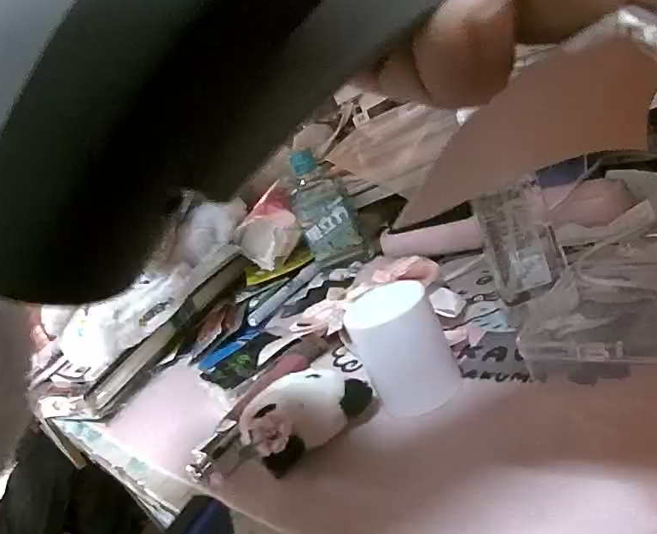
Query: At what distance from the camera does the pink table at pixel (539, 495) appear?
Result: Approx. 15.7 cm.
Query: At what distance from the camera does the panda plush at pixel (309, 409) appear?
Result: Approx. 23.6 cm.
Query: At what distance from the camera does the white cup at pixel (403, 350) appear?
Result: Approx. 22.4 cm.
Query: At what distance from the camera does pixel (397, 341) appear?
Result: Approx. 22.3 cm.
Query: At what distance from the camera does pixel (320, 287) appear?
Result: Approx. 45.8 cm.
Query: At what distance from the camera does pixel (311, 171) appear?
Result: Approx. 46.3 cm.
